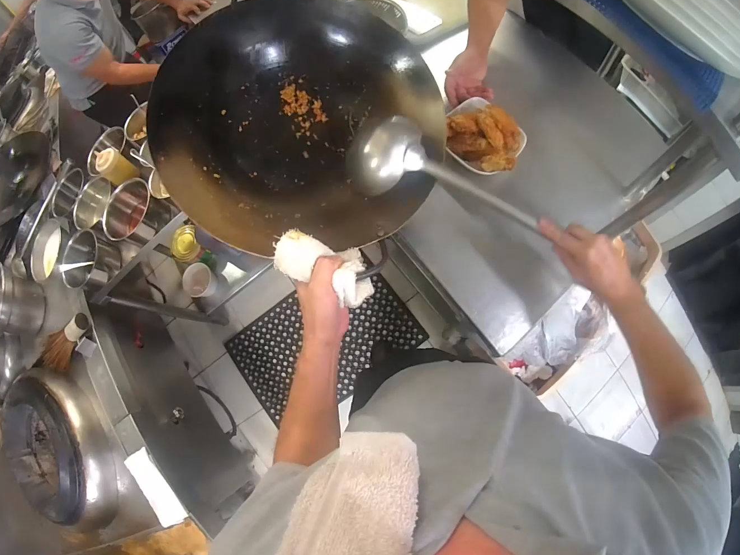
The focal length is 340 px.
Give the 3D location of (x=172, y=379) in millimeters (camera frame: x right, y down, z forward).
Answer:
(-604, 327, 902)

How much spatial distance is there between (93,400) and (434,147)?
41.73 inches

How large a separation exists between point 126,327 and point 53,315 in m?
0.261

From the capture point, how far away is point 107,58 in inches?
25.39

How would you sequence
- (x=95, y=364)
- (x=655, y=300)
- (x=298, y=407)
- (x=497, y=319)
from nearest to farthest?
(x=298, y=407) → (x=497, y=319) → (x=95, y=364) → (x=655, y=300)

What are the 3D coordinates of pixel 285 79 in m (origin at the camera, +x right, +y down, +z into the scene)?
(-0.141, -0.336, 0.500)

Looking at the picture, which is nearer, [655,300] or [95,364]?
[95,364]

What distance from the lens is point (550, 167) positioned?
0.587m

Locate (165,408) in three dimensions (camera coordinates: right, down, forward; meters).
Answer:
(-0.553, 0.369, 0.770)

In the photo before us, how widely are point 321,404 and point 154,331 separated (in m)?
0.854

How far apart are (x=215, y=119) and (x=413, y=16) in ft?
1.814

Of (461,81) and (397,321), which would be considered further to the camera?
(397,321)

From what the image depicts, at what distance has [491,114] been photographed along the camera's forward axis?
528mm

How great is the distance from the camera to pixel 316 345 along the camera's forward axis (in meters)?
0.401

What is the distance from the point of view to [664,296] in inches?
47.96

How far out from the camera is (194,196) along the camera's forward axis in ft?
1.314

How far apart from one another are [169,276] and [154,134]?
1.358 metres

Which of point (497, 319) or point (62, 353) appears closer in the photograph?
point (497, 319)

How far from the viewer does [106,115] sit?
0.848m

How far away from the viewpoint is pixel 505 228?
57.7 cm

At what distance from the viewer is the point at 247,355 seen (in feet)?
4.496

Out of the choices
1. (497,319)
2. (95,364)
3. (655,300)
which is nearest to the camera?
(497,319)

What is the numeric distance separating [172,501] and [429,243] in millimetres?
777
